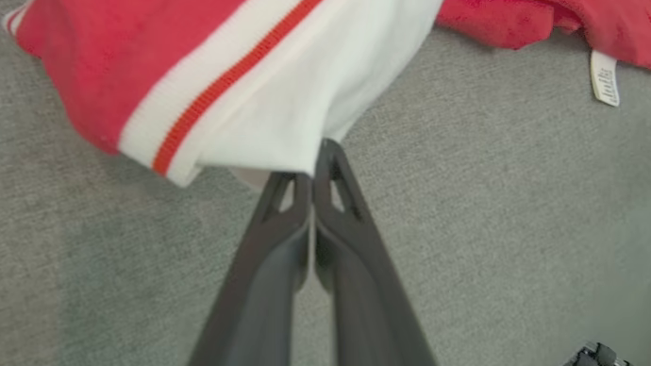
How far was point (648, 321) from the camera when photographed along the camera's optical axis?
886mm

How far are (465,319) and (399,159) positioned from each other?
7.9 centimetres

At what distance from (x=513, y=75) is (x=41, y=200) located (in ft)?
0.71

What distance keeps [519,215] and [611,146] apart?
9.2 cm

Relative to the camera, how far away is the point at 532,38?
0.692 ft

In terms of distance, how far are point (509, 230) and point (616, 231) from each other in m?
0.09

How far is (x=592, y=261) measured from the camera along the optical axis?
267mm

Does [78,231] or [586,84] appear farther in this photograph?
[586,84]

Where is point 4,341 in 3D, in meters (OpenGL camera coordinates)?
(-0.090, -0.045, -0.127)

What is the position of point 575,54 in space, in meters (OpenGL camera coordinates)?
(0.143, 0.074, -0.263)

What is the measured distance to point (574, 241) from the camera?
0.26 metres

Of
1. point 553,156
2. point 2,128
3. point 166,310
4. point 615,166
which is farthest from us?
point 615,166

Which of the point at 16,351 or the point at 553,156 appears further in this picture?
the point at 553,156

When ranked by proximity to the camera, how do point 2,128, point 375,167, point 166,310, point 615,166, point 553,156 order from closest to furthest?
point 2,128 < point 166,310 < point 375,167 < point 553,156 < point 615,166

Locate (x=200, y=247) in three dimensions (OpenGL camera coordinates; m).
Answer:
(-0.042, -0.021, -0.154)

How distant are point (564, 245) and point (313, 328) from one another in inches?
6.00

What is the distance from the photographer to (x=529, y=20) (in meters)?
0.21

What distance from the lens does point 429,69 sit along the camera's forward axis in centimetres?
20.8

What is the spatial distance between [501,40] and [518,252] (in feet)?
0.34

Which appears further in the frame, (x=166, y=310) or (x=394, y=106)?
(x=394, y=106)

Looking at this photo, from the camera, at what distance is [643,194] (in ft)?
0.97

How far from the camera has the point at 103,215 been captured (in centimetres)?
14.0

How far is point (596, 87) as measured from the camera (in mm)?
267
